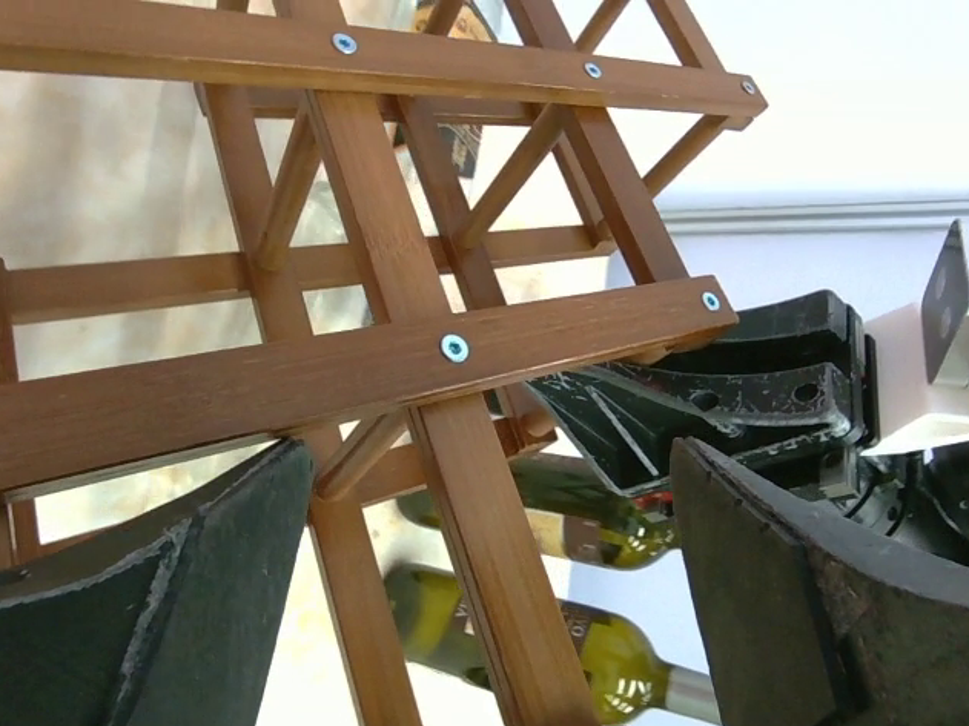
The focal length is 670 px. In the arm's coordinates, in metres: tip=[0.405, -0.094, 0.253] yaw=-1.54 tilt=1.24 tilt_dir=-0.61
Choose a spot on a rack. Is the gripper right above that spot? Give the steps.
Rack: at (284, 376)
Going straight down, the gripper lands at: (429, 449)
Offset right in the image ≈ -0.027 m
Offset up in the image ≈ 0.018 m
Image right, in the arm's axes = (cos(yaw), sin(yaw)) = (cos(-1.54), sin(-1.54)) = (0.031, -1.000)
Image up, in the arm's axes = (-sin(yaw), cos(yaw)) = (1.000, 0.031)
Move = offset right × image right + offset up × image up = -0.027 × (0.031, -1.000) + 0.018 × (1.000, 0.031) = (0.017, 0.028) m
New position = tip + move = (0.405, -0.094) + (0.017, 0.028) = (0.422, -0.066) m
Length of the move = √(0.017² + 0.028²) = 0.033 m
Lined up (within 0.02 m)? 0.033 ≥ 0.02, so no
